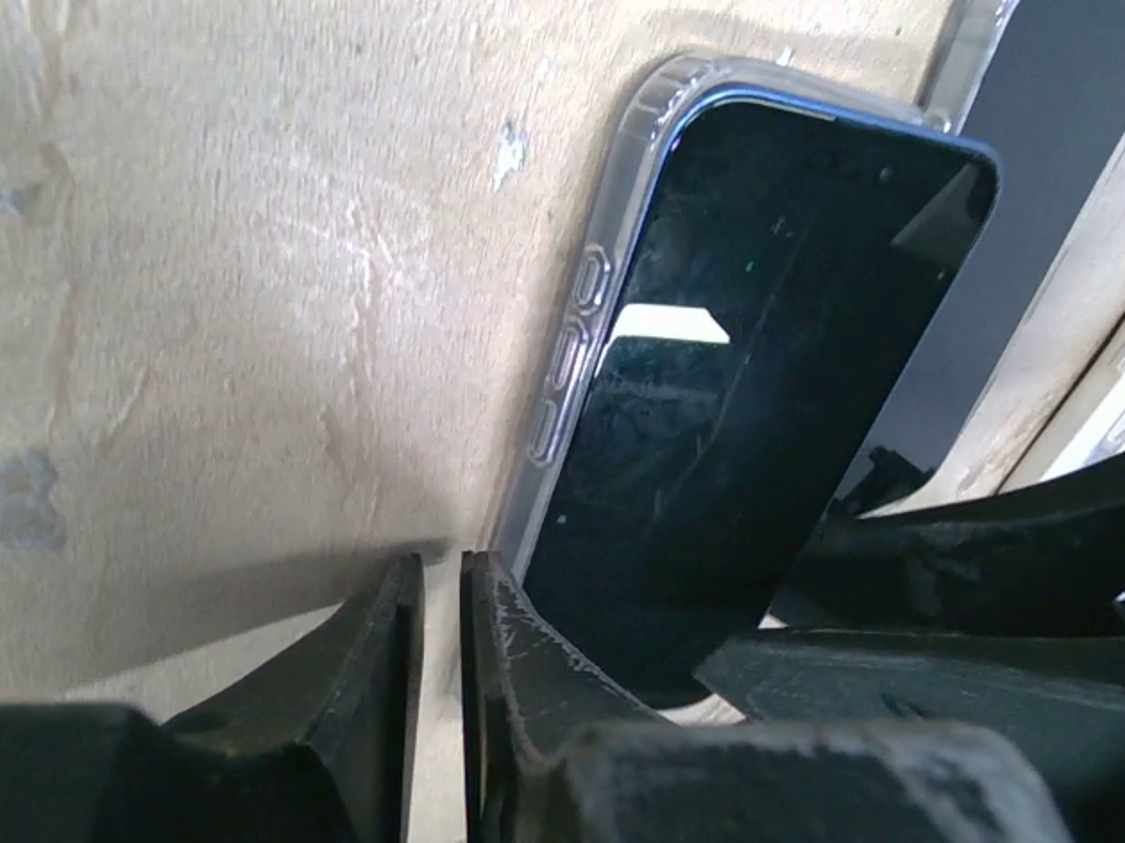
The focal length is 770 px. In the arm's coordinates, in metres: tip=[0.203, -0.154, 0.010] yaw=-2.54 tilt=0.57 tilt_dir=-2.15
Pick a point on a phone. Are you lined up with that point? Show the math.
Phone: pixel (793, 210)
Spot straight below the gripper: (432, 550)
Error right in the image ~ 0.062 m
Error up in the image ~ 0.063 m
Image right, in the arm's axes = (cos(yaw), sin(yaw)) = (cos(-2.54), sin(-2.54)) = (-0.824, -0.566)
Image up, in the arm's axes = (-sin(yaw), cos(yaw)) = (0.566, -0.824)
Move = error right * image right + error up * image up = 0.062 * (-0.824, -0.566) + 0.063 * (0.566, -0.824) = (-0.015, -0.087) m
New position = tip + move = (0.203, -0.154) + (-0.015, -0.087) = (0.188, -0.241) m
Length of the move = sqrt((-0.015)**2 + (-0.087)**2) = 0.088 m
Lined up (within 0.02 m)? 0.088 >= 0.02, so no
